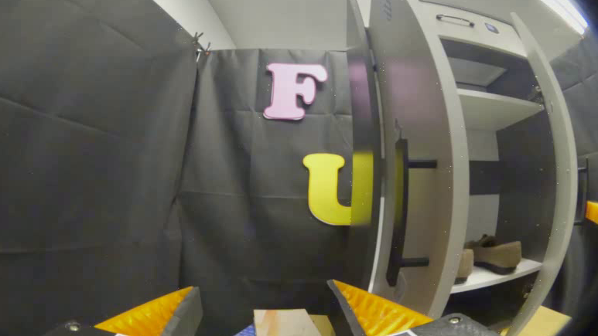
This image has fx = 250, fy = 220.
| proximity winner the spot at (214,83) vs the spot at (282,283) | spot at (282,283) |
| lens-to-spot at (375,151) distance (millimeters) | 470 |
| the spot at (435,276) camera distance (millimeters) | 180 |
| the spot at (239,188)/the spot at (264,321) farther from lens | spot at (239,188) |
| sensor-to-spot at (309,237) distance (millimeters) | 1074 |
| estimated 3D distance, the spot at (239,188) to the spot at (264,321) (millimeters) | 662 |
